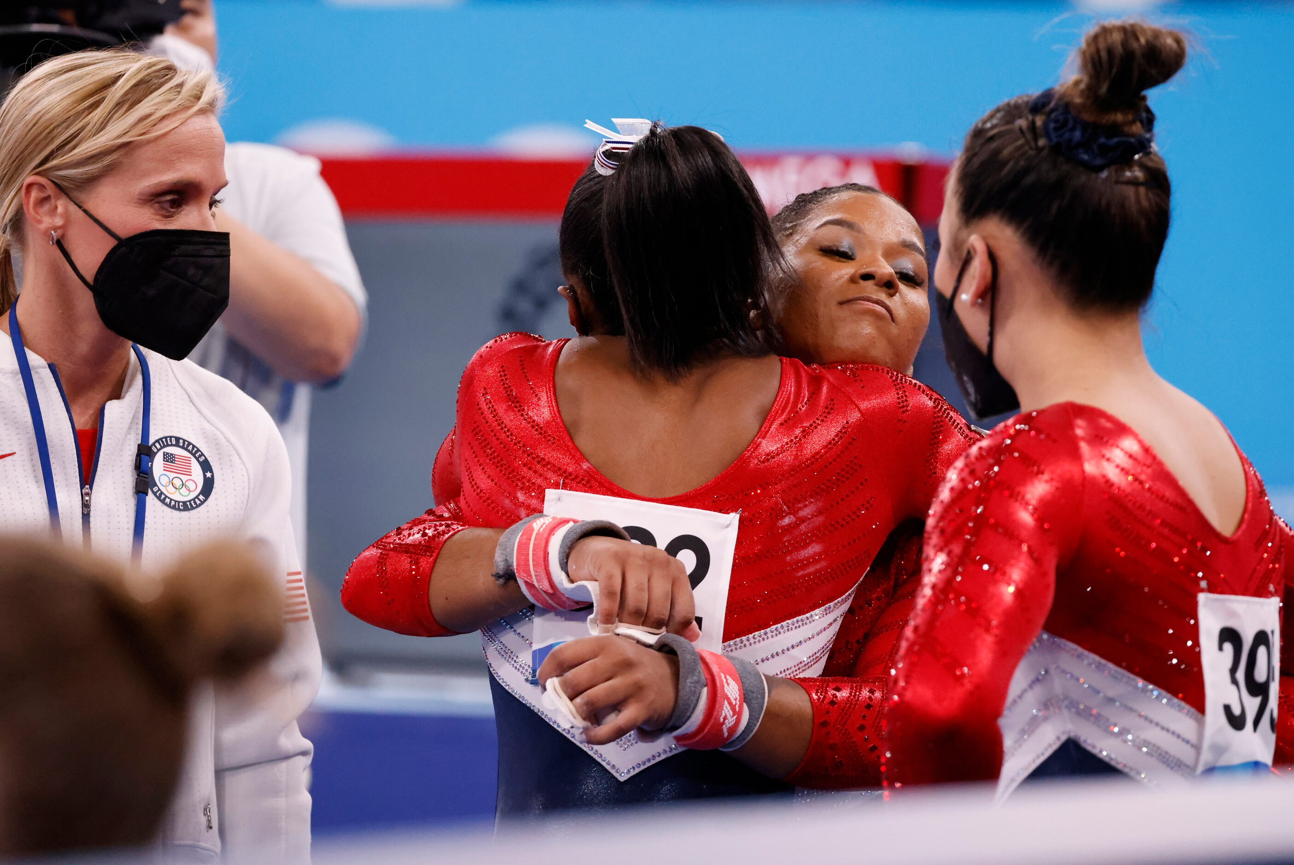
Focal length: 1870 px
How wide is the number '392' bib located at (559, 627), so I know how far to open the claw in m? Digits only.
0.19
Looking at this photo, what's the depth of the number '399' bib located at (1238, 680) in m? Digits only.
1.42
